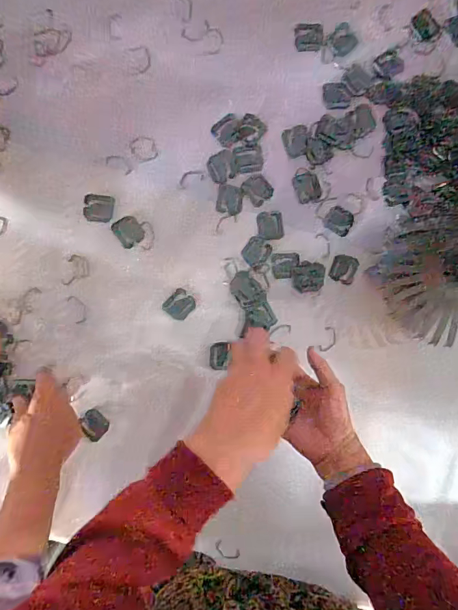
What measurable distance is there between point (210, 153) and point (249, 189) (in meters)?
0.072

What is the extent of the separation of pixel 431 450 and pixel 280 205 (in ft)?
1.337

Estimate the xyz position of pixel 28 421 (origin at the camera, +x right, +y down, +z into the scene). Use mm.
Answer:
(-227, 132, 471)

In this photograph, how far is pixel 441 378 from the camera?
57.6 cm

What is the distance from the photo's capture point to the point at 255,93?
22.12 inches

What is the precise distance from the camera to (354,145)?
57.8cm

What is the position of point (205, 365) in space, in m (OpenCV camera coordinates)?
(-0.032, 0.083, 0.575)

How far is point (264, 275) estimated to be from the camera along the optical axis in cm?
57.5

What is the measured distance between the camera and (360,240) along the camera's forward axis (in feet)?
1.926

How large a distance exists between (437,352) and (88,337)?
18.69 inches

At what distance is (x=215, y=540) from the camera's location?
0.583 metres

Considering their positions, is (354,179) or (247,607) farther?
(354,179)

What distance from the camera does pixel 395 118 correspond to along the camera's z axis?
1.906 feet

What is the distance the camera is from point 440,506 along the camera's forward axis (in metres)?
0.592

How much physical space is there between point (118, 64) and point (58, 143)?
0.131 metres

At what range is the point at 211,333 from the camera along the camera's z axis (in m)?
0.576

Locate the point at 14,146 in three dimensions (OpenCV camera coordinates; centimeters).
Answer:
(-27.8, -20.5, 53.9)

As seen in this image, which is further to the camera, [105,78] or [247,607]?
[105,78]

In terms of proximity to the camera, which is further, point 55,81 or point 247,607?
point 55,81

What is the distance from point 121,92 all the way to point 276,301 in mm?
347

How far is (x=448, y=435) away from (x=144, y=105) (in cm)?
62.4
